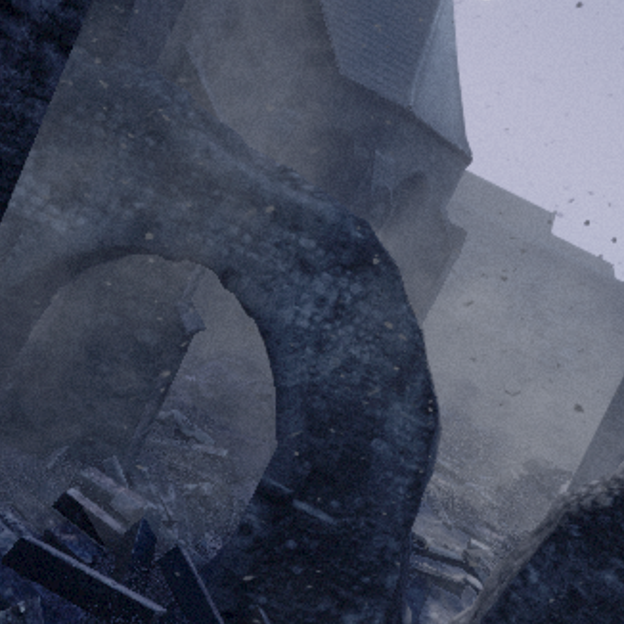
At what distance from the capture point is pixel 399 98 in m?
15.4

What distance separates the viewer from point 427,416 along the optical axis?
5.41 meters

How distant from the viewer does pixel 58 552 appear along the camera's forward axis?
18.4 feet

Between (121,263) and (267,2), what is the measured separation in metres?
5.12

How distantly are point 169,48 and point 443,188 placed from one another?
447 inches

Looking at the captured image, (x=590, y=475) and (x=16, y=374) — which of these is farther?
(x=590, y=475)

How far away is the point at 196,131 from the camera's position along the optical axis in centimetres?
584

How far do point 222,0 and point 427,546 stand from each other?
801 centimetres

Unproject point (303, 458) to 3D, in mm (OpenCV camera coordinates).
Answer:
(-35, 1283, 5545)

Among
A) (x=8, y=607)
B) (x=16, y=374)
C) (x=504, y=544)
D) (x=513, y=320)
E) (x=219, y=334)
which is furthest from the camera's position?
(x=513, y=320)

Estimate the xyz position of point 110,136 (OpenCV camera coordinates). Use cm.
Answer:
(-178, -161, 585)

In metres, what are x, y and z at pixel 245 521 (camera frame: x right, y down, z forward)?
(-0.54, 1.85, 5.69)

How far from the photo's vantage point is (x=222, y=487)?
8381 mm

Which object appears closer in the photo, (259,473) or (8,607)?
(8,607)

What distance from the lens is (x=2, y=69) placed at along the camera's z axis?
3.09m

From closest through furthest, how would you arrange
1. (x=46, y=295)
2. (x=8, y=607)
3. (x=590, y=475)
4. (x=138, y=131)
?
(x=8, y=607) < (x=138, y=131) < (x=46, y=295) < (x=590, y=475)

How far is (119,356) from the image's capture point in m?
7.48

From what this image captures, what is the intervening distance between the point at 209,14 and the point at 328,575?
6206mm

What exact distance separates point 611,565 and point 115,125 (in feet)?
17.9

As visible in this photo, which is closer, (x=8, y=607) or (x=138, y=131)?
(x=8, y=607)

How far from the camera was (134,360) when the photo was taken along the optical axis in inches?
294

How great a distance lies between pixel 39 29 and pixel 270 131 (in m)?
10.7

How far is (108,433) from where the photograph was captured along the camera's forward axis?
7577 millimetres
